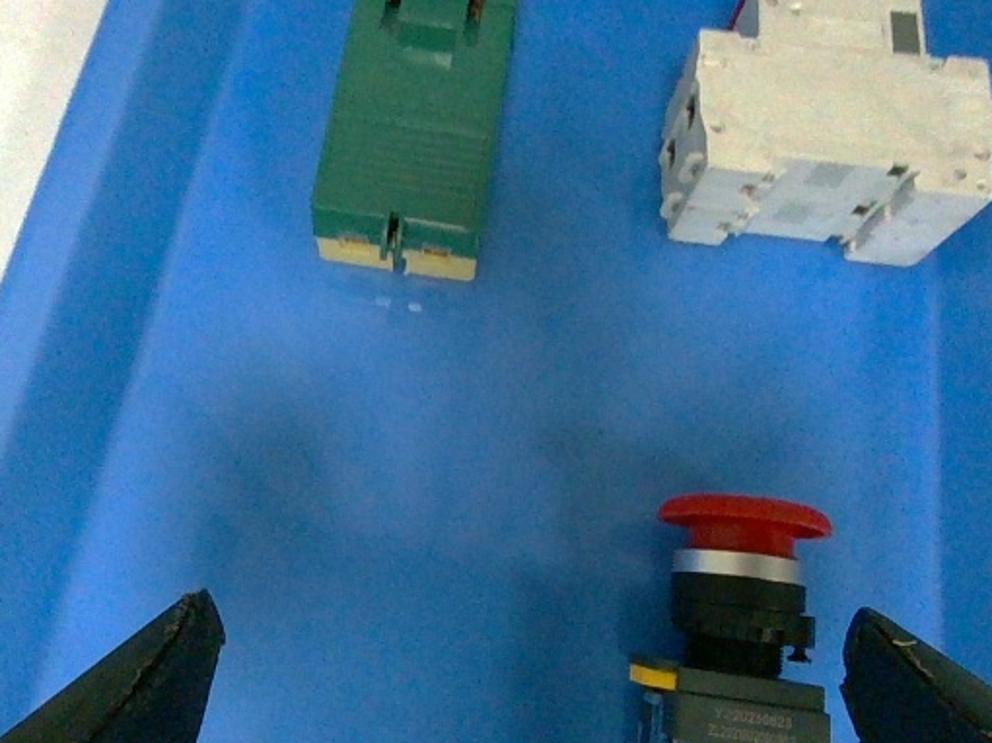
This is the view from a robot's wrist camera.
After mirroring the image left-to-right, on which side of the gripper, right or left, would the white block at x=829, y=146 sit? Format: JSON Answer: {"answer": "left"}
If the white block at x=829, y=146 were knocked straight sideways toward the closer of the photo's left and right edges, which edge would it head for, right or left? Format: JSON Answer: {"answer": "right"}
Suppose the left side of the image were blacked out. Would the button at x=732, y=701 be hidden? Format: JSON Answer: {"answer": "no"}
Which piece, right or left, would the button at x=732, y=701 land in if the picture were sliced top to bottom at a point between the button at x=732, y=701 and the green-and-beige block at x=413, y=119? Format: JSON Answer: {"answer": "right"}
